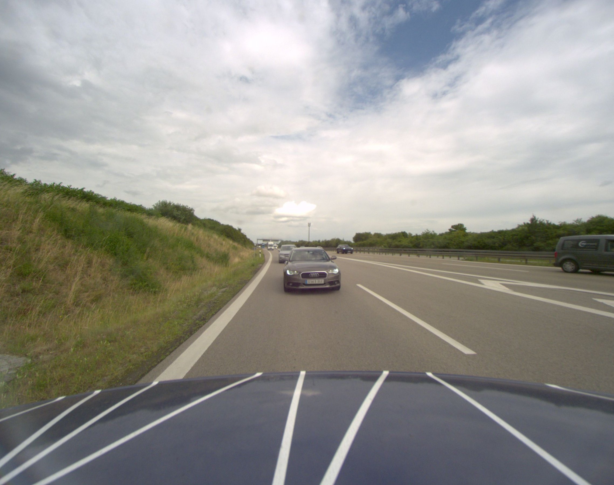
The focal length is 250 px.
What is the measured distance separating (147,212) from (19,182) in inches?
542

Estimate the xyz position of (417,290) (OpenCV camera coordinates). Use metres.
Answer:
(3.86, 1.68, 8.61)

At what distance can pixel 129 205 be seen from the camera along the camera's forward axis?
2857cm

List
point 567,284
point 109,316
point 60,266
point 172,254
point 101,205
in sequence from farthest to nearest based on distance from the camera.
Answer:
point 101,205 → point 172,254 → point 567,284 → point 60,266 → point 109,316

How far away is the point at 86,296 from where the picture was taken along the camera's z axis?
7.41 m

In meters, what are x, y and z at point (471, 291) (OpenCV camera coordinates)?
(5.44, 1.63, 8.18)

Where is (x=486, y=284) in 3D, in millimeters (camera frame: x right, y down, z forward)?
(6774, 1603, 9351)

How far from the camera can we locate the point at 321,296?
7.85 metres

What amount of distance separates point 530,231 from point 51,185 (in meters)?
56.0

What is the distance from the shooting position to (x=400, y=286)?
30.9 feet

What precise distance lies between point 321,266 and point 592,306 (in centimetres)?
676

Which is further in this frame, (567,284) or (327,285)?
(567,284)

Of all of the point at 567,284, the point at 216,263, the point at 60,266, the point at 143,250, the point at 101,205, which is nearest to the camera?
the point at 60,266

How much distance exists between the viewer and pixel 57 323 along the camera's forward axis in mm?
5336

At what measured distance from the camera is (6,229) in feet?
25.7

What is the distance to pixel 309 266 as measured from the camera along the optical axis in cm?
815

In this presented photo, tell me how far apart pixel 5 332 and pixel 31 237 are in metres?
5.11

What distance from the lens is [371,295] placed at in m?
7.95

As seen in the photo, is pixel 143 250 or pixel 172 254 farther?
pixel 172 254

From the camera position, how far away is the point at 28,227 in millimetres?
8341

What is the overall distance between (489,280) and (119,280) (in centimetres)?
1468

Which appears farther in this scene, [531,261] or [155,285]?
[531,261]

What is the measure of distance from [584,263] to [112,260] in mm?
20780
